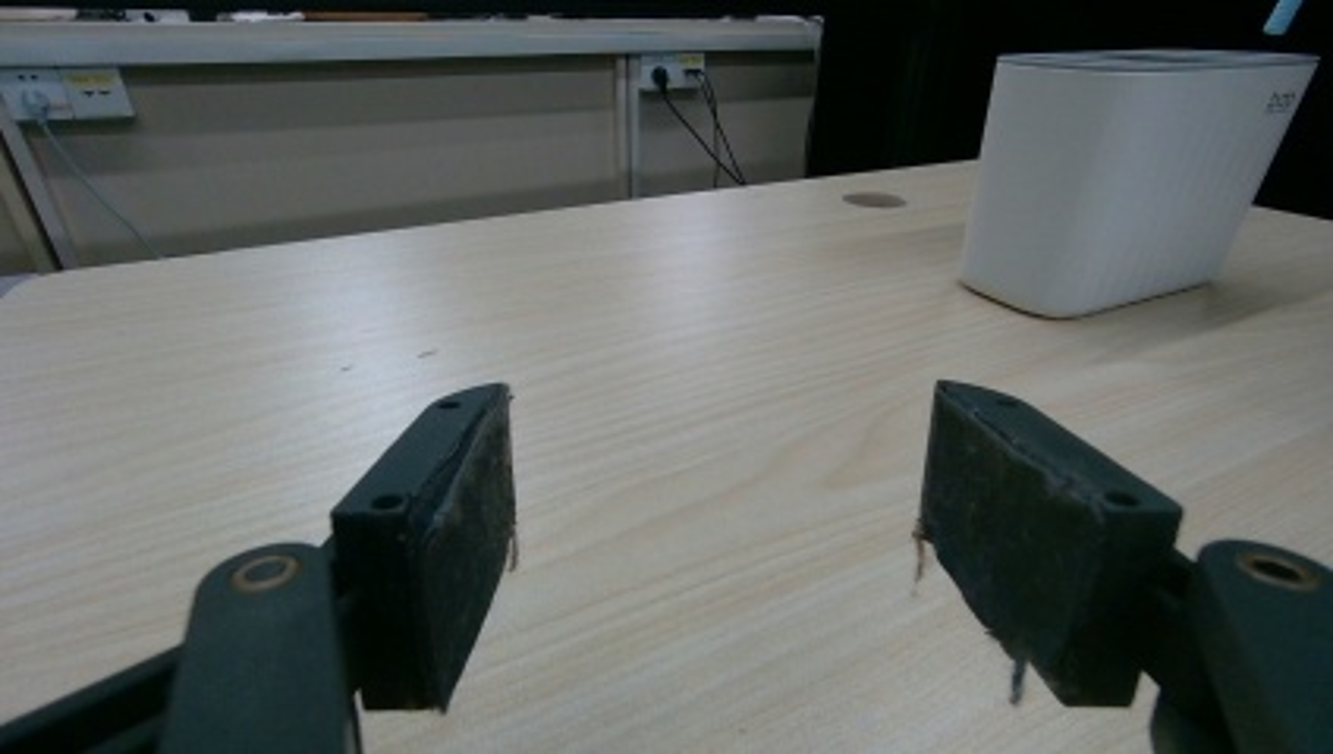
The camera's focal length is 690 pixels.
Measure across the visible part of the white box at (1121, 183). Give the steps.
True size ~ 14.3 cm
Edge pixels: (979, 183), (1259, 183)
Apparent size = 1259 - 979 = 280 px
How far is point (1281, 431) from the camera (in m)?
0.24
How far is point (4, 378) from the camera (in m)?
0.26
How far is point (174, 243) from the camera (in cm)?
128.3
